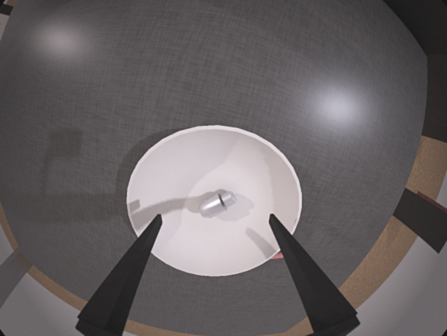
Input: Tell me the distance from the camera to the bowl located at 204,176. [m]
Output: The estimated depth of the bowl located at 204,176 from the camera is 0.181 metres.
Input: distance from camera to the plug located at 216,204, in m?
Output: Measured from the camera, the plug located at 216,204 is 0.170 metres away.
Input: distance from camera to the surface at 204,225, in m?
Output: As far as I can tell, the surface at 204,225 is 0.200 metres from the camera.
Input: what is distance of the surface at 185,292 to the camera
[m]
Output: From where the picture was taken, the surface at 185,292 is about 0.256 metres away.
Input: Which of these is closer to the viewer: the surface at 106,100 or the surface at 185,281?
Output: Comparing the surface at 106,100 and the surface at 185,281, the smaller distance from the camera belongs to the surface at 106,100.
Input: Depth to the surface at 331,265, please. [m]
Output: The distance between the lens and the surface at 331,265 is 0.258 metres.
Input: Work out how far the surface at 135,132 is from the camera's viewpoint. [m]
Output: In camera coordinates, the surface at 135,132 has a depth of 0.166 metres.
Input: Can you tell how far the surface at 333,275 is from the camera, in m?
Output: The range from the camera to the surface at 333,275 is 0.273 metres.
